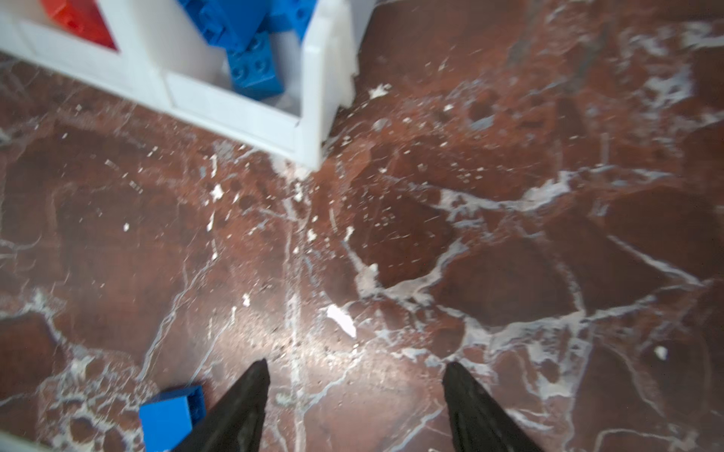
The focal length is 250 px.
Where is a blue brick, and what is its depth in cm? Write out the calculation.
Pixel: (257, 83)
Opposite edges: (231, 74), (273, 62)
Apparent span = sqrt((273 - 231)^2 + (74 - 62)^2) = 44 px
True span ≈ 3.1 cm
Distance = focal length * true span / apparent span = 250 * 3.1 / 44 = 17.6 cm
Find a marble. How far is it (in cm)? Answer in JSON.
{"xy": [503, 220], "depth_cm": 17.4}
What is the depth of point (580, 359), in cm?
16.5
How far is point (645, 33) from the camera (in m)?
0.169
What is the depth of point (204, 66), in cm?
18.7
